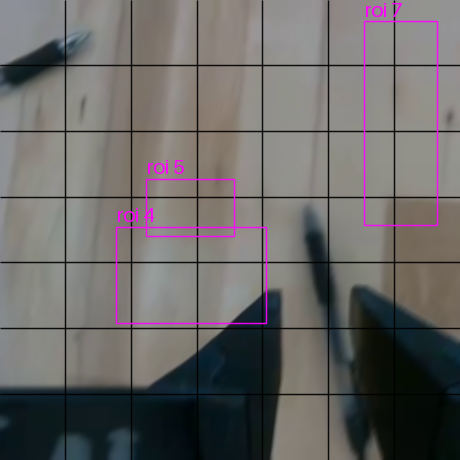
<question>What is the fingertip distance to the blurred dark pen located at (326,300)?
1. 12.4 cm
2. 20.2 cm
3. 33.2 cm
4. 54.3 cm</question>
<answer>1</answer>
